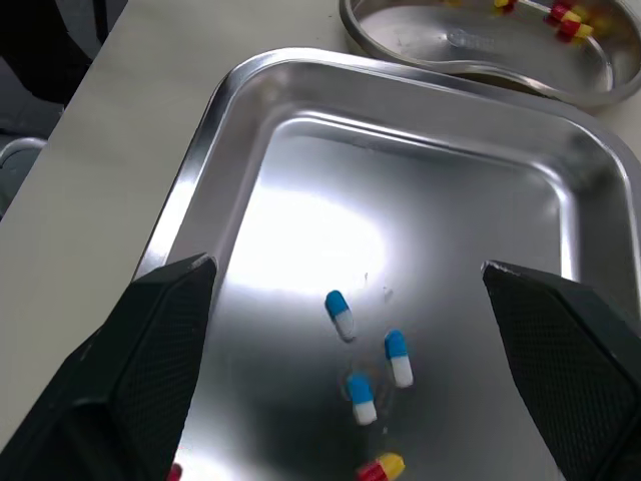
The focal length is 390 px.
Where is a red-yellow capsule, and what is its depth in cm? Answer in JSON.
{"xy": [380, 467], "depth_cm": 14.9}
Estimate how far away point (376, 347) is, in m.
0.169
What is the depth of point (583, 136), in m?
0.195
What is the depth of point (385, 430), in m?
0.156
